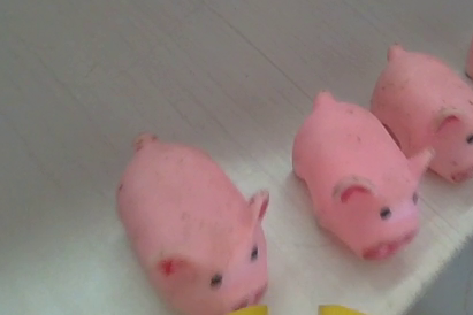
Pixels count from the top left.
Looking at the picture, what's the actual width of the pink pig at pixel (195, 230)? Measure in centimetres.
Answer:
4.4
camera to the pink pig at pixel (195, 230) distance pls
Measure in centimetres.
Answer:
10.2
